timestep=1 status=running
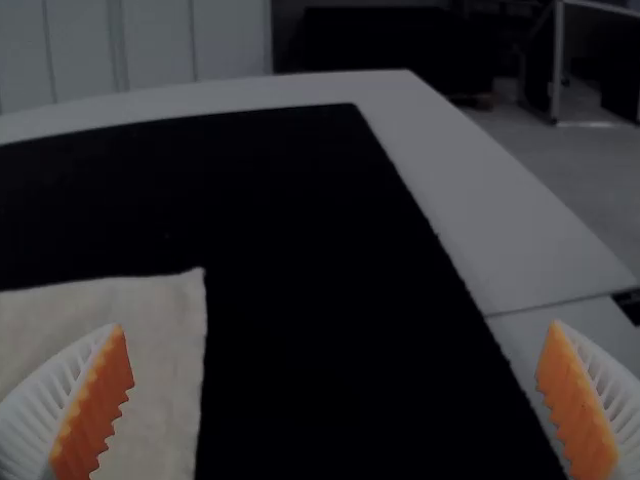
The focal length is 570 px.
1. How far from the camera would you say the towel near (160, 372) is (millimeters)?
around 366 millimeters
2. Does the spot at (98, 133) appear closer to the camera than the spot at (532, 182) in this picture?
no
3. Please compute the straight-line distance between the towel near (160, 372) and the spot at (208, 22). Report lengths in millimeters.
around 3309 millimeters
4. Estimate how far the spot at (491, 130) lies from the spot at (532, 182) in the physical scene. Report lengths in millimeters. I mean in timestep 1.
around 2490 millimeters
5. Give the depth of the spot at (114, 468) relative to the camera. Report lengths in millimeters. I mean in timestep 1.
around 295 millimeters
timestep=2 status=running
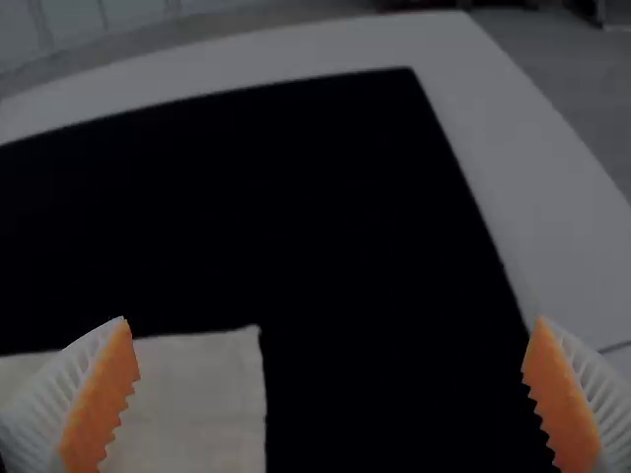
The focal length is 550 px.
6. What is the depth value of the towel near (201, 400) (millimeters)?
around 395 millimeters
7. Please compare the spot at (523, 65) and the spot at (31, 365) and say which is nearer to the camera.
the spot at (31, 365)
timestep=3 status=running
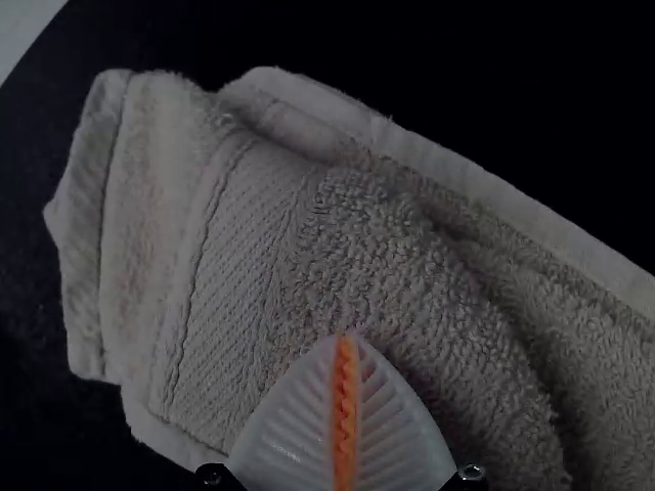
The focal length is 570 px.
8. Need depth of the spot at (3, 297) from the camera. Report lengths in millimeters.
around 268 millimeters
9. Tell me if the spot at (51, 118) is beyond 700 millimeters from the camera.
no
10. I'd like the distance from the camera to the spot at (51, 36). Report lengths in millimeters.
around 384 millimeters
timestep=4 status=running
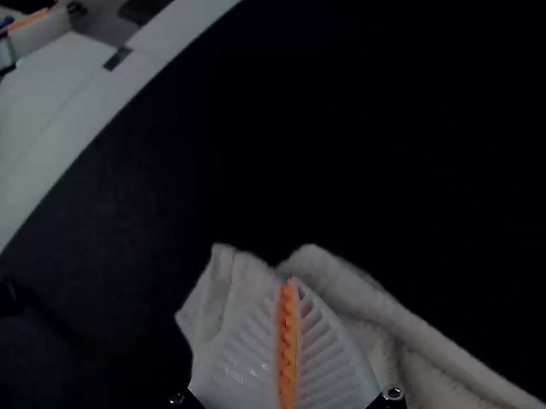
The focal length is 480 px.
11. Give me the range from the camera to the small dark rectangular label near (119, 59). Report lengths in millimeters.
around 627 millimeters
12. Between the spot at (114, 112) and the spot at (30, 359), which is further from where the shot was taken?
the spot at (114, 112)
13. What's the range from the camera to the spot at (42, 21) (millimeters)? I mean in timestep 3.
around 414 millimeters
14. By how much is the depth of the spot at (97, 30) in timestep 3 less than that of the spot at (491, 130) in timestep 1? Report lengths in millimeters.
2658 millimeters
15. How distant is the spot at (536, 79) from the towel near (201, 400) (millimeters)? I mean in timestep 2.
around 2263 millimeters
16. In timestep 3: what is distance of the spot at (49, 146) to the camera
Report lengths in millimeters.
around 297 millimeters
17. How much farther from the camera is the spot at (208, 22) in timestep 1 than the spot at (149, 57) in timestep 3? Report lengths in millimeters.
2993 millimeters
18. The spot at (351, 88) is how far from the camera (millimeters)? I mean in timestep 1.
around 1001 millimeters
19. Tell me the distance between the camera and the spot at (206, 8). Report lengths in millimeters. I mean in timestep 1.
around 3224 millimeters
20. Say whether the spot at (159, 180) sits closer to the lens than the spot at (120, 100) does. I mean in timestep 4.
yes
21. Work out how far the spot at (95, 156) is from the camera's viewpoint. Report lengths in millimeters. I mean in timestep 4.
around 489 millimeters
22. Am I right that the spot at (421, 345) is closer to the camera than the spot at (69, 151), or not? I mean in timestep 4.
yes
